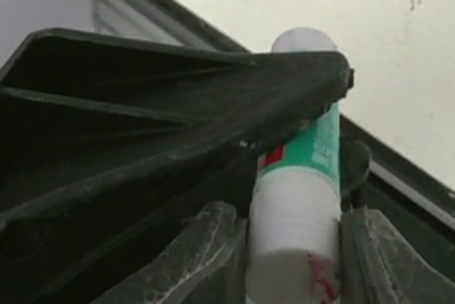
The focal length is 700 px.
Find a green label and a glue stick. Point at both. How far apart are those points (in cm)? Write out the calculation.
Green label: at (314, 147), depth: about 16.0 cm
Glue stick: at (295, 203), depth: about 14.4 cm
Difference across the image: about 1.2 cm
Depth difference = 16.0 - 14.4 = 1.6 cm
Total distance = sqrt(difference across the image^2 + depth difference^2) = sqrt(1.2^2 + 1.6^2) = 2.0 cm
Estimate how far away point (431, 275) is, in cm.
9.8
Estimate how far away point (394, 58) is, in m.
0.447
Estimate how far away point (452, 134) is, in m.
0.434
